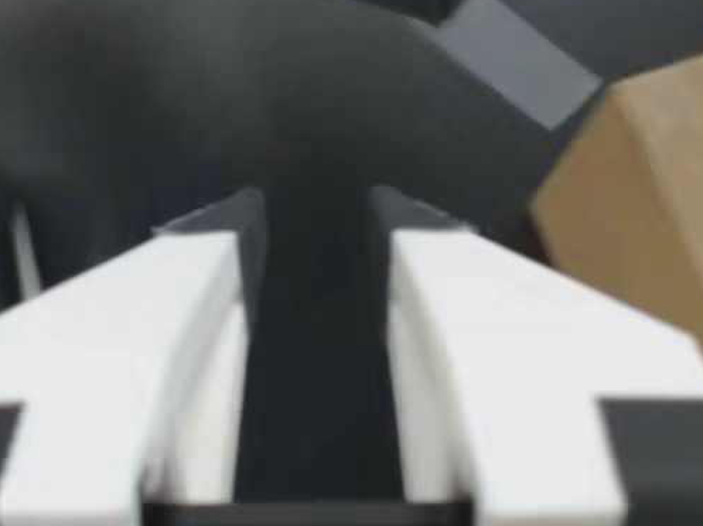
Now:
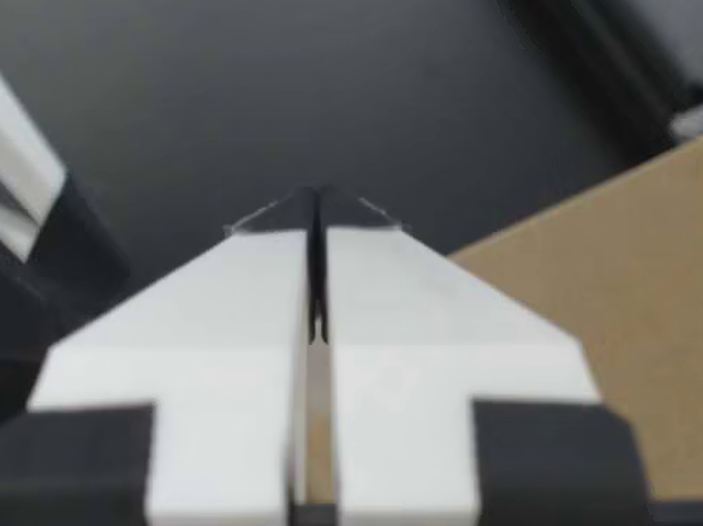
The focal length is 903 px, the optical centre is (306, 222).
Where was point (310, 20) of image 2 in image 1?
out of view
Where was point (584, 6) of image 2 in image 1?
out of view
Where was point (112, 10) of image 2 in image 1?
out of view
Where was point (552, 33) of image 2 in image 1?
out of view
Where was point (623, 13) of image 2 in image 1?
out of view
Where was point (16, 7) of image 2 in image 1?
out of view
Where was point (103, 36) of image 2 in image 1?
out of view
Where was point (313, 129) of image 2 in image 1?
out of view
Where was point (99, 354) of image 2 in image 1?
on the gripper
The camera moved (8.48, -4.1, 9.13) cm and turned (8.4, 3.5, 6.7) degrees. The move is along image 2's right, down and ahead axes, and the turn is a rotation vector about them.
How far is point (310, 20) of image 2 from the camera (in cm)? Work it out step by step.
Same point in image 1: out of view, so can't triangulate
Depth: about 38.3 cm
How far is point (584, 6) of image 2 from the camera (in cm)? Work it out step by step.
Same point in image 1: out of view, so can't triangulate
Depth: about 35.3 cm
